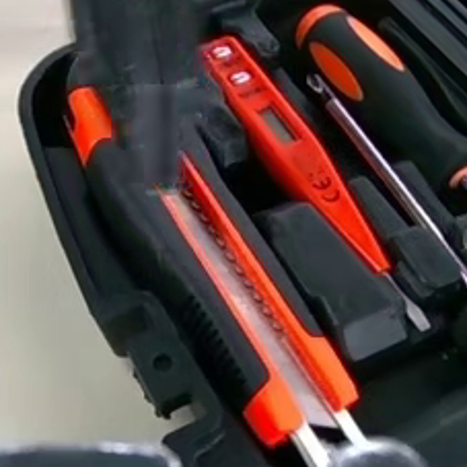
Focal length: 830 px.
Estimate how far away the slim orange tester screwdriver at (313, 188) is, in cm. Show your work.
Actual size ~ 1.5 cm
Opposite edges: (297, 200), (338, 172)
Size in pixels = sqrt((338 - 297)**2 + (200 - 172)**2) = 50 px
Depth = focal length * actual size / size in pixels = 830 * 1.5 / 50 = 24.9 cm
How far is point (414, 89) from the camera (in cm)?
26.3
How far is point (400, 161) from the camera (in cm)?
25.7
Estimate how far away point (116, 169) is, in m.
0.232
